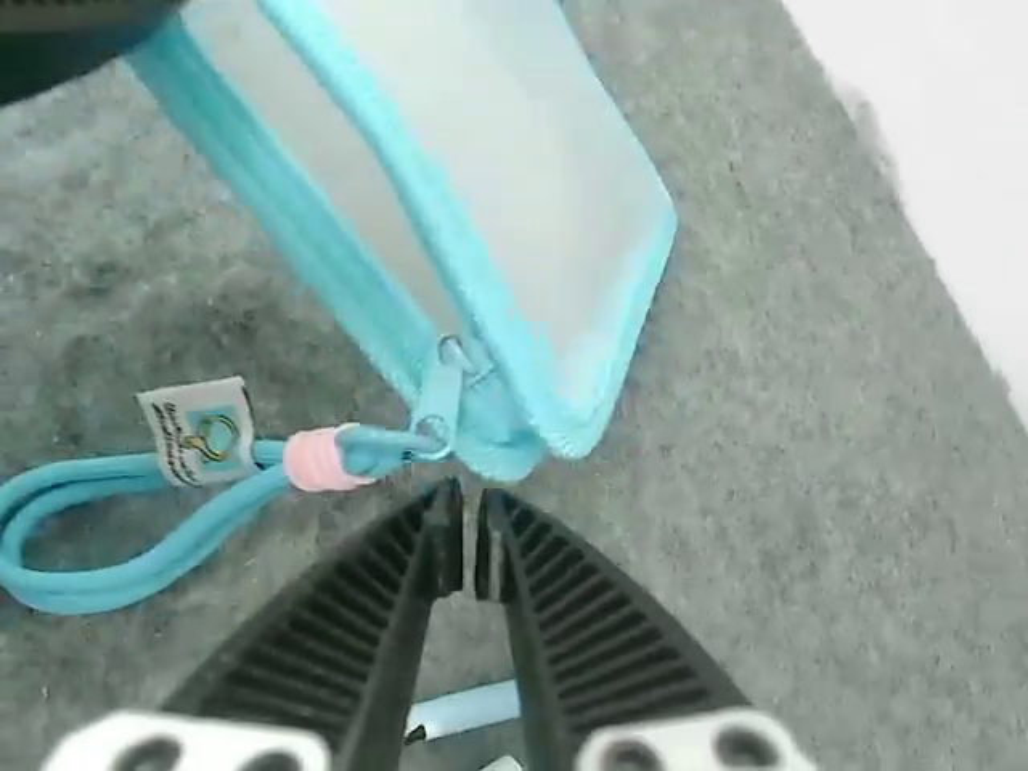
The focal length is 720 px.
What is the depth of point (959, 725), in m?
0.31
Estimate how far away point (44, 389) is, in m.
0.20
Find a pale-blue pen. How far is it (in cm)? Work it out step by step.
Position in the image: (465, 709)
Endpoints: (456, 693), (465, 732)
Span in pixels = √((465 - 456)² + (732 - 693)²) = 40 px
Real span ≈ 1.2 cm
Distance = focal length × real span / span in pixels = 720 × 1.2 / 40 = 21.6 cm
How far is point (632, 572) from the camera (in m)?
0.27
